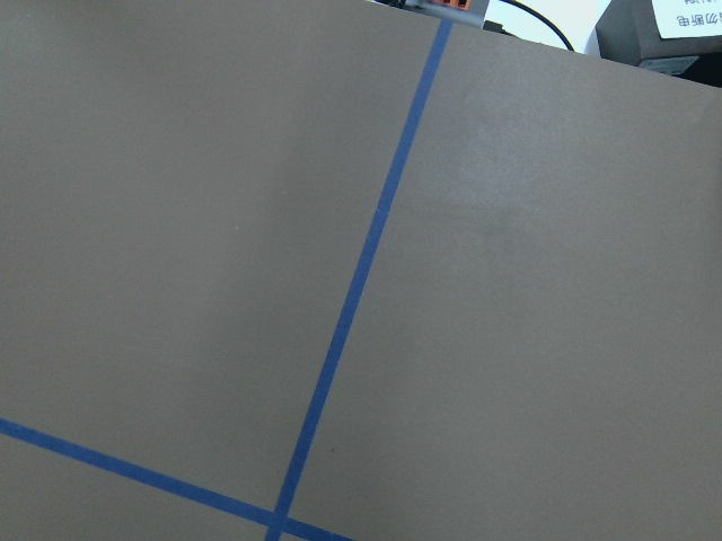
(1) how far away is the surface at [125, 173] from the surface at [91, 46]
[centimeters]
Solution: 11.5 cm
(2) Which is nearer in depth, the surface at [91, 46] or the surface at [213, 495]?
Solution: the surface at [213, 495]
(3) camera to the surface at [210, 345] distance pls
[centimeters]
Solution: 38.2 cm
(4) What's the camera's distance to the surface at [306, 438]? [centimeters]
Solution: 36.9 cm
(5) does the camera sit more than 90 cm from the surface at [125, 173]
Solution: nope
